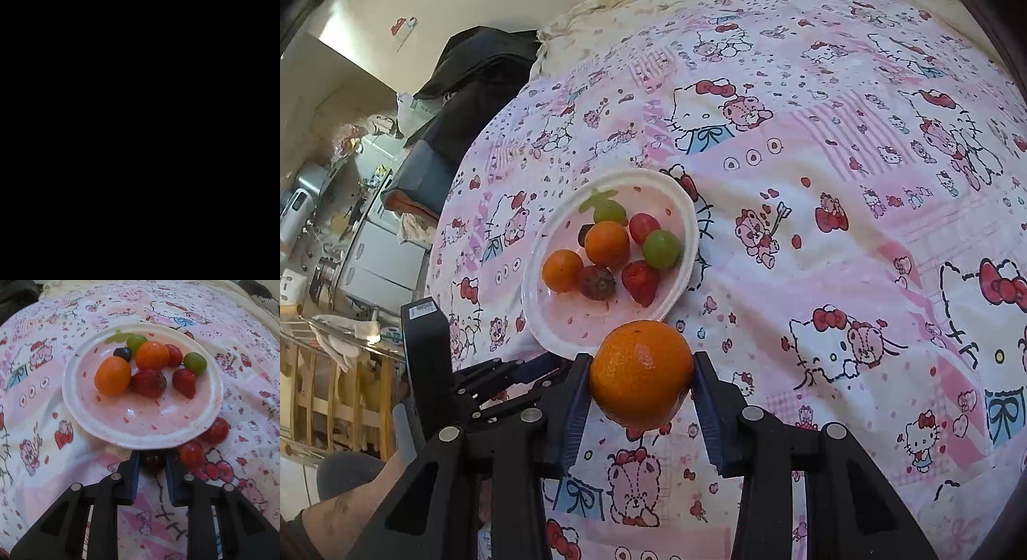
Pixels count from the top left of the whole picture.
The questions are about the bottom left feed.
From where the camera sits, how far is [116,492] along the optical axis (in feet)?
0.23

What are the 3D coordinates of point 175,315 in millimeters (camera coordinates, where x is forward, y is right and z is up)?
(211, 71, 226)

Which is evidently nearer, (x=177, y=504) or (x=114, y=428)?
(x=177, y=504)

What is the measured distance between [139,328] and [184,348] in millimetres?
81

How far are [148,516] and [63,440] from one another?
0.355ft

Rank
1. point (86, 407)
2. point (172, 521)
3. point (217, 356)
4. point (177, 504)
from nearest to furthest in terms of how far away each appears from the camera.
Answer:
1. point (177, 504)
2. point (172, 521)
3. point (86, 407)
4. point (217, 356)

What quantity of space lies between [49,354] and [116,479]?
0.637 feet

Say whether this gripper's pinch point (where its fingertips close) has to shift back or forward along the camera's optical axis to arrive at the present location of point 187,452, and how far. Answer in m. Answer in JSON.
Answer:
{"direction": "back", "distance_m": 0.025}

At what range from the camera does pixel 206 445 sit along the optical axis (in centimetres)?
13.2

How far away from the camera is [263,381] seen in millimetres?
162

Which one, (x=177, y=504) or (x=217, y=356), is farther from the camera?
(x=217, y=356)

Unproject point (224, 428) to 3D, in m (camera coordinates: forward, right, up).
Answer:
(0.116, 0.086, -0.010)

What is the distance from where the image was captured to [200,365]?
0.476ft

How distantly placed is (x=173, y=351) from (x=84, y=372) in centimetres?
11.9

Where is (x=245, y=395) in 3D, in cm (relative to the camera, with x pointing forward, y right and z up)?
(14.4, 15.1, 3.5)

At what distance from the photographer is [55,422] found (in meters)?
0.12

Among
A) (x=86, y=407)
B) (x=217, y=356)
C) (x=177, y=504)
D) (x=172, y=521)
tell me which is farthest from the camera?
(x=217, y=356)

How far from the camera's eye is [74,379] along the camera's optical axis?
0.14 m

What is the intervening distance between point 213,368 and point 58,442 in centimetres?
21.0

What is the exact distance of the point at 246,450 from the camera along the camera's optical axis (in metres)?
0.12

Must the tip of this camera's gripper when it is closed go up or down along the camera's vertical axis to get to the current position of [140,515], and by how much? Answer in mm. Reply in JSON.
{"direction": "down", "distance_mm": 55}

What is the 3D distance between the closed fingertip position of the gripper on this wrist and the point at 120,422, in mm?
44

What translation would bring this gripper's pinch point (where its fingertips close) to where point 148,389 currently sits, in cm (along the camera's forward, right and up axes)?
(0.1, -0.3, 6.4)

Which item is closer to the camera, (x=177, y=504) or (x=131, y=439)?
(x=177, y=504)

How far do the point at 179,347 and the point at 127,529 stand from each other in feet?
0.81

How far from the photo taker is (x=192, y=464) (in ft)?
0.34

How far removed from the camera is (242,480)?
0.336 ft
